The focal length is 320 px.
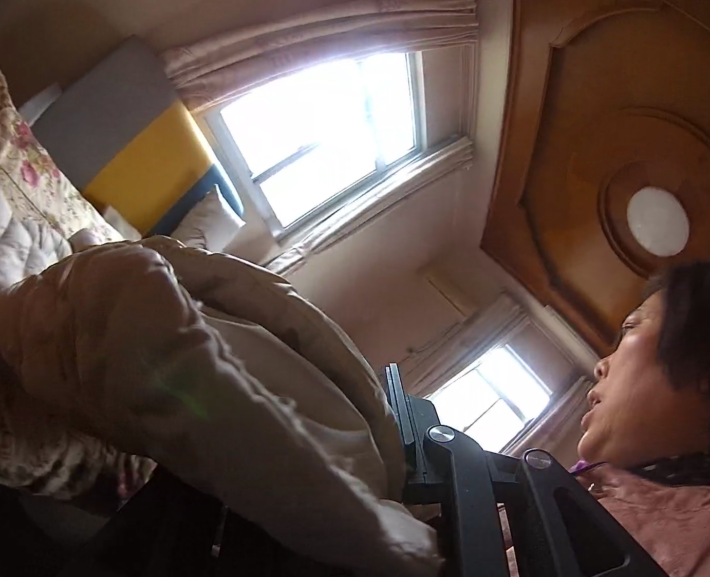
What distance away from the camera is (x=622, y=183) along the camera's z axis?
1421 millimetres

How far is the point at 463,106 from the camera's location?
2.087 metres

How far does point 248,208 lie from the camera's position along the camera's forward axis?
6.013 ft

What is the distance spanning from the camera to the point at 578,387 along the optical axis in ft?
8.208

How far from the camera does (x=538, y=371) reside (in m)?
2.811

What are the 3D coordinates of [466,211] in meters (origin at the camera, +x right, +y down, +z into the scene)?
(1.104, -0.766, 2.968)

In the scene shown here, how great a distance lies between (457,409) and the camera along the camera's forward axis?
2.904 metres

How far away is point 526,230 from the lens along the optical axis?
2.473 m

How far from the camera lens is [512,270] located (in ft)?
9.689

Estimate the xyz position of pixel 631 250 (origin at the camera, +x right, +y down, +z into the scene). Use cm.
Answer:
(199.3, -29.3, 164.5)

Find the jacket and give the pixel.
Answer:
[167, 343]

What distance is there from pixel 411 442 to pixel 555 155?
2390 mm

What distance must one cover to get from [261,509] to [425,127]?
2455 millimetres

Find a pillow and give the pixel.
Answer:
(209, 222)

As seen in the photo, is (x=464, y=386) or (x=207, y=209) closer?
(x=207, y=209)

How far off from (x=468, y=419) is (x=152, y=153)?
127.19 inches

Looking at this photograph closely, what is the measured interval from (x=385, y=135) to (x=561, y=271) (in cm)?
189.1

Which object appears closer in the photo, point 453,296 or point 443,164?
point 443,164

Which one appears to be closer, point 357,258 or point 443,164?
point 443,164

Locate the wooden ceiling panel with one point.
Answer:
(635, 123)
